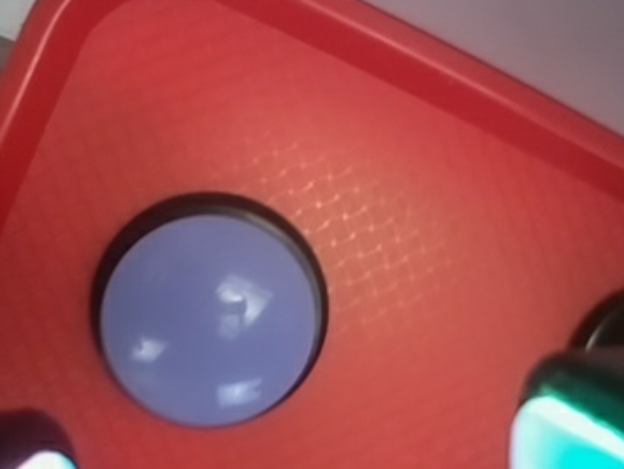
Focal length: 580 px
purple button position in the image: (210, 310)
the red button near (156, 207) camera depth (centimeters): Not visible.
